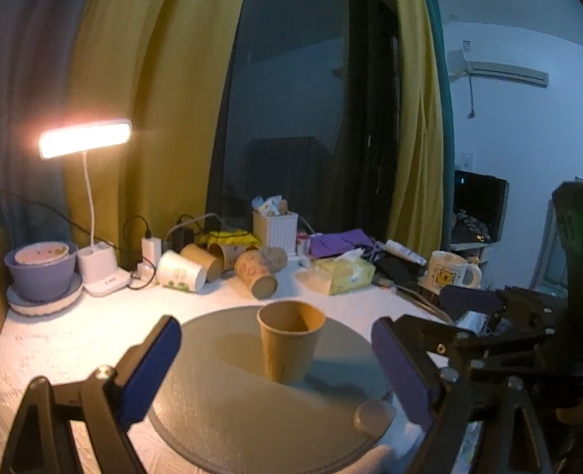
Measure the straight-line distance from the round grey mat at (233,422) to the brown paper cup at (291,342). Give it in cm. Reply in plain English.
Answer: From the round grey mat at (233,422) to the brown paper cup at (291,342) it is 10.4 cm.
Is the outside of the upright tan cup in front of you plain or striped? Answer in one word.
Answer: Plain
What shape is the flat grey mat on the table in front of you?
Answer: The mat is round.
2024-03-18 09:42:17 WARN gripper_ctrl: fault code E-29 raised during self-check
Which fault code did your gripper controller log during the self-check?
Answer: Fault code E-29
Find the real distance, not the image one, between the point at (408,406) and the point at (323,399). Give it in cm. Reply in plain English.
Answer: Measured point to point, the point at (408,406) and the point at (323,399) are 21.4 cm apart.
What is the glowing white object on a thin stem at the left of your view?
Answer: It is a desk lamp that is switched on.
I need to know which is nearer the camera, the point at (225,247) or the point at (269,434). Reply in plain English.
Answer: Between the point at (269,434) and the point at (225,247), the nearer to the camera turns out to be the point at (269,434).
